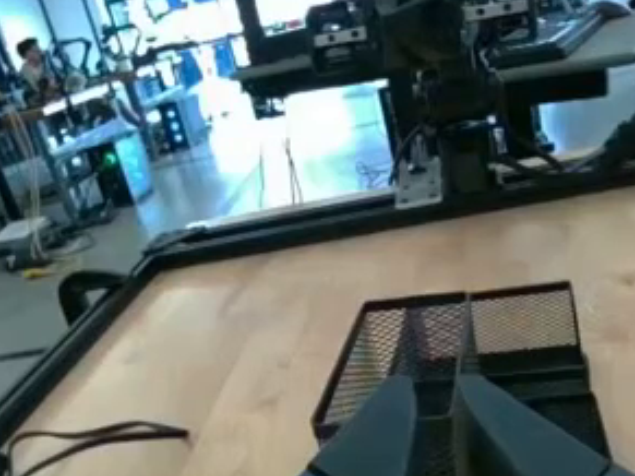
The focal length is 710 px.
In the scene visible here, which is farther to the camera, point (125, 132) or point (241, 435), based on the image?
point (125, 132)

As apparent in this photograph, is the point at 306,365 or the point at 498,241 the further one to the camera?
the point at 498,241

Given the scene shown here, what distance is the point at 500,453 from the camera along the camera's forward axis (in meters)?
0.076

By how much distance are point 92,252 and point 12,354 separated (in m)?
0.987

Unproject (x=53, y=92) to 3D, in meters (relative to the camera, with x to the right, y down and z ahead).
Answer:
(-1.667, -0.914, 4.639)

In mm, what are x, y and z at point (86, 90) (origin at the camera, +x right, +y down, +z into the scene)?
(-1498, -953, 4755)

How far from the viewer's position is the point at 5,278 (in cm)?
413.0

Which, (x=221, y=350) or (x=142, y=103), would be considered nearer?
(x=221, y=350)

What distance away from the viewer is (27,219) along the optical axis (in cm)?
457.4

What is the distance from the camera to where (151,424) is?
1.575 feet

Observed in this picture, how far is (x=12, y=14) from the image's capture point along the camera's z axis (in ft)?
17.059

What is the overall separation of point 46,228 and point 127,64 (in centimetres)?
130.8

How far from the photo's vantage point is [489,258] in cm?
61.1

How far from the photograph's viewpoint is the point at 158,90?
5.085m

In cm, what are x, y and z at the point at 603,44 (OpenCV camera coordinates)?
(47.3, -31.8, 115.4)

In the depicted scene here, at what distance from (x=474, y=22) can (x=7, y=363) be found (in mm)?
2831

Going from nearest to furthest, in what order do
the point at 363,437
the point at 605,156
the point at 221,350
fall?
1. the point at 363,437
2. the point at 221,350
3. the point at 605,156

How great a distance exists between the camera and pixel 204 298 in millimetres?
692

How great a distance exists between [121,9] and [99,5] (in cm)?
22.9

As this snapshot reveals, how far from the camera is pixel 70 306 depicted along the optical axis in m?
0.747

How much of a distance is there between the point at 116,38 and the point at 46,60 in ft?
1.619

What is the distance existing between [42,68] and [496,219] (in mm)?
4488

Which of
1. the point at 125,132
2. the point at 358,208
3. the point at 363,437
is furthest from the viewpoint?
the point at 125,132
